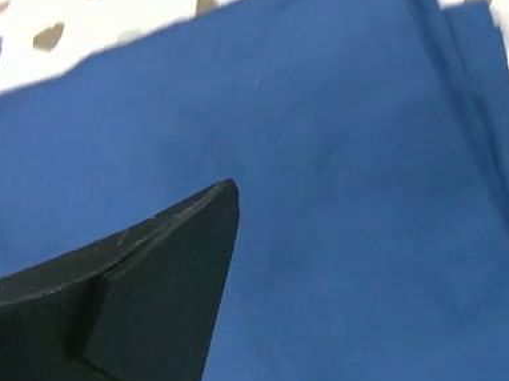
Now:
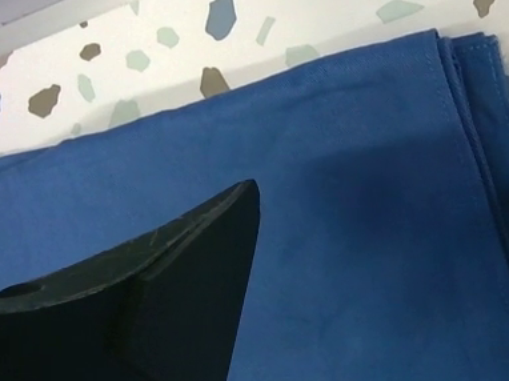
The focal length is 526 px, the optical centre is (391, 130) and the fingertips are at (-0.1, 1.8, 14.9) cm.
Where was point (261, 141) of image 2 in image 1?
[253, 46]
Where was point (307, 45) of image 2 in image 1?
out of view
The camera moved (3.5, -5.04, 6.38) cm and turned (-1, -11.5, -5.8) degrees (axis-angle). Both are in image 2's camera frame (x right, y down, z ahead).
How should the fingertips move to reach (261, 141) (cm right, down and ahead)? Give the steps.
Same point in image 1: (253, 46)
Lens distortion: small
With the camera's turn undone = (253, 46) rotated by (1, 11.5, 5.8) degrees = (370, 31)
Disparity in y = 31 - 141 = -110 px
Pixels from centre = 31 - 130 = -99 px
Depth = (focal length · move down - pixels from centre · move ahead) / disparity = (526 · (-5.04) - (-99) · 6.38) / (-110) = (-2651.04 - (-631.62)) / (-110) = -2019.42 / (-110) = 18.4 cm
Right of the camera = (x - centre x) · depth / focal length = (261 - 391) · 18.4 / 526 = -4.5 cm
Down from the camera = (y - centre y) · depth / focal length = (141 - 130) · 18.4 / 526 = 0.4 cm
Offset = (right, down, depth) - fingertips = (-4.5, 0.4, 18.4) - (-0.1, 1.8, 14.9) = (-4.4, -1.4, 3.5) cm
Between the fingers? no
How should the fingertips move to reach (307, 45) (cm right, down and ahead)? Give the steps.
Same point in image 1: out of view, so can't triangulate
Depth by eye ≈ 17.6 cm
Right of the camera = (x - centre x) · depth / focal length = (307 - 391) · 17.6 / 526 = -2.8 cm
Down from the camera = (y - centre y) · depth / focal length = (45 - 130) · 17.6 / 526 = -2.8 cm
Offset = (right, down, depth) - fingertips = (-2.8, -2.8, 17.6) - (-0.1, 1.8, 14.9) = (-2.7, -4.6, 2.7) cm
Between the fingers? no
